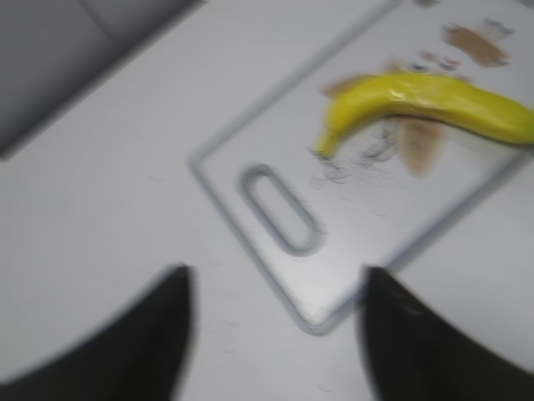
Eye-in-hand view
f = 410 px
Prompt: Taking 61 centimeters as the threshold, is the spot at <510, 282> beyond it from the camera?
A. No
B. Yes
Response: A. No

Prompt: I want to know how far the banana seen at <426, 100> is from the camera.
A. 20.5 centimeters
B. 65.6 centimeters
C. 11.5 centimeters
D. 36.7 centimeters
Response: D. 36.7 centimeters

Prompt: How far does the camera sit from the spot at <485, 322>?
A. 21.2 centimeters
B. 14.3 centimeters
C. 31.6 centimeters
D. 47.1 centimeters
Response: C. 31.6 centimeters

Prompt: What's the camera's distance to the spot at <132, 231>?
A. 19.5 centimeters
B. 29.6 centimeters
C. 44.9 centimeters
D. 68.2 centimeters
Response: C. 44.9 centimeters

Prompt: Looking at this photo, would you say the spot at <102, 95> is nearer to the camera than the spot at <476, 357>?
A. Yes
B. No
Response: B. No

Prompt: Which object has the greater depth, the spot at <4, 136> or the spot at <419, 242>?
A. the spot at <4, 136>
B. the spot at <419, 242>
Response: A. the spot at <4, 136>

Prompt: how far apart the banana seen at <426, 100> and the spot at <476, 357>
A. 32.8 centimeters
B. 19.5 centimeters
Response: A. 32.8 centimeters

